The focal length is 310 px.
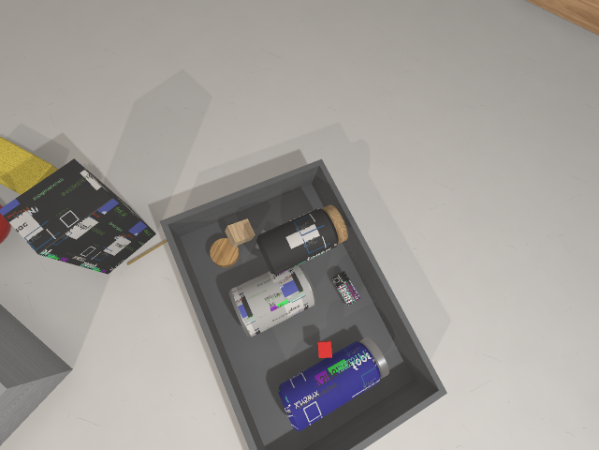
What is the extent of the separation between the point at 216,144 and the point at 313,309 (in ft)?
1.101

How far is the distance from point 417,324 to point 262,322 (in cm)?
26.9

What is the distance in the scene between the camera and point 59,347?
434mm

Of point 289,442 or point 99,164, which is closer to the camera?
point 289,442

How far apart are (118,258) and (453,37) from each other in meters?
0.836

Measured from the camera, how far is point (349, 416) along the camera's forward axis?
1.499 feet

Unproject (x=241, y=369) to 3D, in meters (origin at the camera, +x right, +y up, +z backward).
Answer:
(-0.087, -0.215, -0.455)

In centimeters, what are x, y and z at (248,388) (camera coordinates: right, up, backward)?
(-7.5, -23.9, -44.9)

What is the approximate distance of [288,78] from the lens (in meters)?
0.618

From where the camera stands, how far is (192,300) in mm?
405

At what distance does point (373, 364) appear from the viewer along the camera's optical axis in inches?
16.64

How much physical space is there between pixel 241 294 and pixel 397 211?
32.3 cm

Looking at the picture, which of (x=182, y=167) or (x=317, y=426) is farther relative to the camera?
(x=182, y=167)

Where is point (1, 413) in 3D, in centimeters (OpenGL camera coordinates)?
(-33.1, -21.0, -34.0)

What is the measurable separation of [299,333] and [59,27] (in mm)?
713

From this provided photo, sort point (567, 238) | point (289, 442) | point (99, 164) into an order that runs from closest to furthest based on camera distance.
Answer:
point (289, 442) < point (99, 164) < point (567, 238)

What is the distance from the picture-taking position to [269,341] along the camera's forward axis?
0.471 meters

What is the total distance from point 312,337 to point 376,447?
0.597ft

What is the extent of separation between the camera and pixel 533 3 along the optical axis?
78.1cm

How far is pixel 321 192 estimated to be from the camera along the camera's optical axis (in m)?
0.528

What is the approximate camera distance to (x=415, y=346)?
0.430m

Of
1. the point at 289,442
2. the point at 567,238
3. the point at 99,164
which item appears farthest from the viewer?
the point at 567,238

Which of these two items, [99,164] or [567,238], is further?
[567,238]
